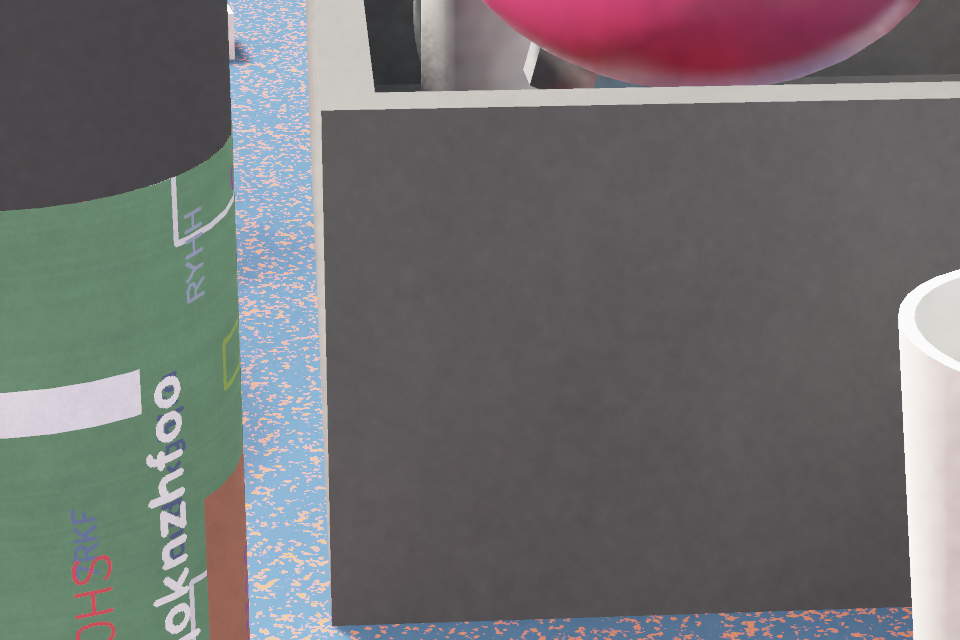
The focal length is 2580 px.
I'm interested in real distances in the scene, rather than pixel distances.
How long would a straight line from pixel (561,66) to pixel (239,1) be? Round it.
approximately 0.35 metres

Distance of pixel (823,47) from the lens? Round it.
approximately 0.66 metres

Estimate the true distance between pixel (103,249) and pixel (219,537). Round it.
approximately 0.06 metres

distance from camera to pixel (239,1)? Round it.
approximately 1.04 metres

Compare the depth of pixel (733,597) and pixel (561,66); which is closer to the camera?
pixel (733,597)

Can you estimate how far pixel (43,92) is from pixel (823,47)? Round it.
approximately 0.32 metres

Check: pixel (219,537) nearer than 0.68 metres to camera? True or false?
true

